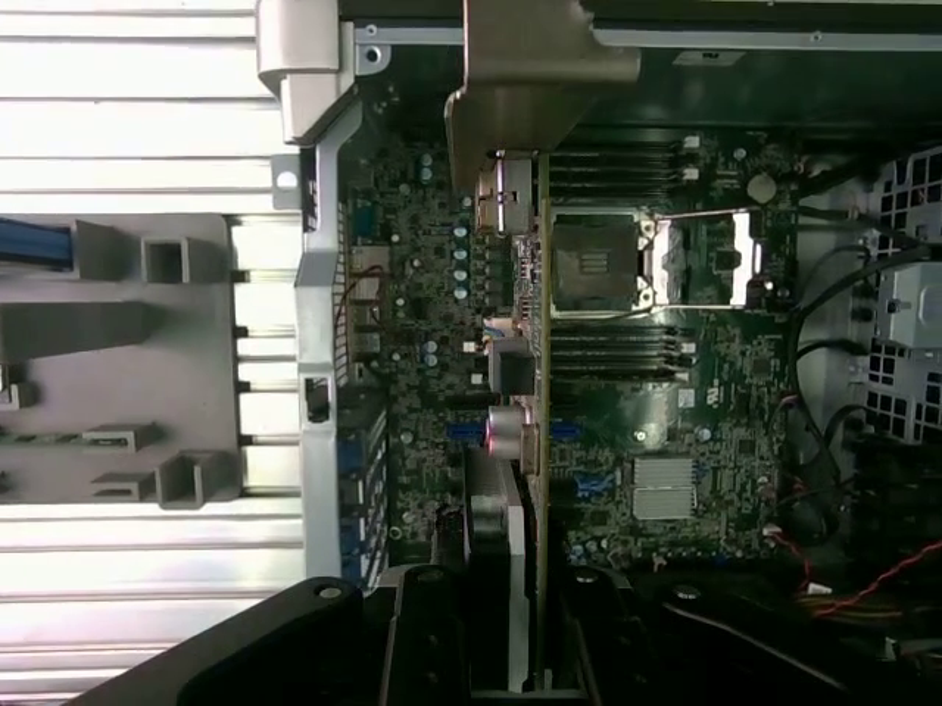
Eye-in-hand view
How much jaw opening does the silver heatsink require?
0.044 m.
